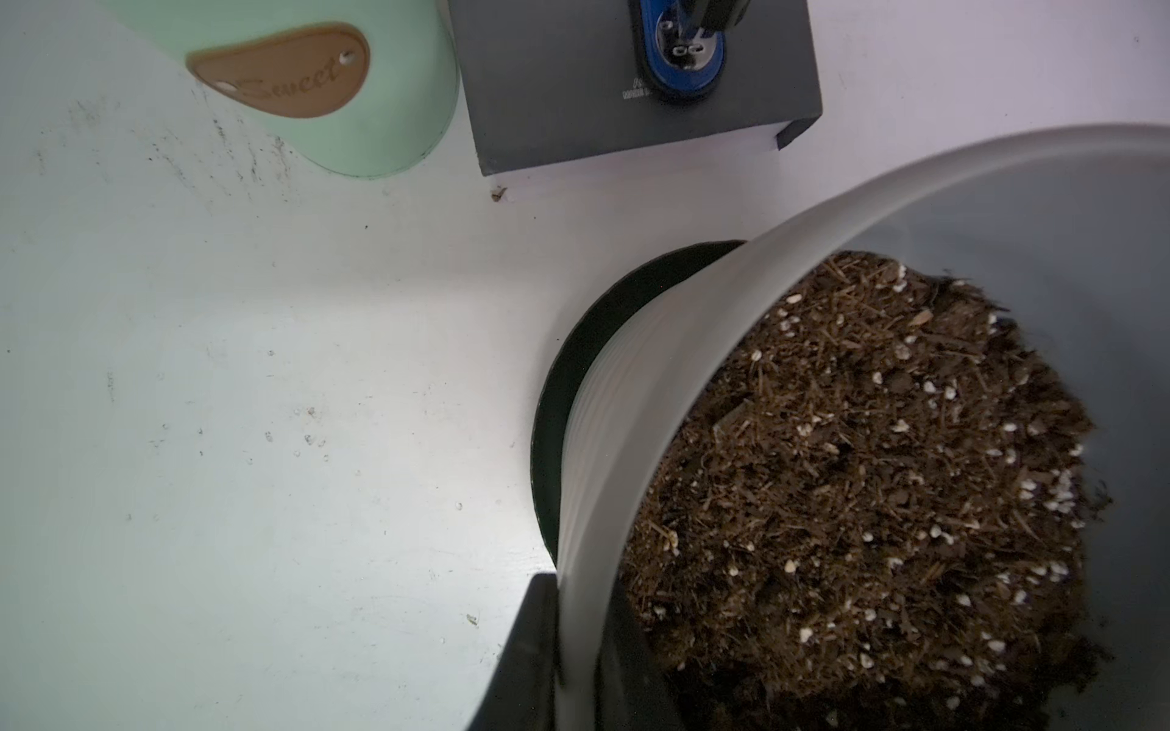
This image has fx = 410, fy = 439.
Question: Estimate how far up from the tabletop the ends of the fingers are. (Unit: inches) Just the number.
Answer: 5.8

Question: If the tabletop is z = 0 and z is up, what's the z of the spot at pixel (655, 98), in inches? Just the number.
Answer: 1.7

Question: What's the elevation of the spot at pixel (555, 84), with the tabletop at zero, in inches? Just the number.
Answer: 1.7

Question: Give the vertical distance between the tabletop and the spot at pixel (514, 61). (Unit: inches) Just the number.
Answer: 1.7

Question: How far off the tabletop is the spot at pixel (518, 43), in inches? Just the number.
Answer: 1.7

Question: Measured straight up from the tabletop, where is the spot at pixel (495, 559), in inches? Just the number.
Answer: 0.0

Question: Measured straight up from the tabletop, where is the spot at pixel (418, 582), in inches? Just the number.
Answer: 0.0

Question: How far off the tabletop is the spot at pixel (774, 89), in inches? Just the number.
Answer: 1.6

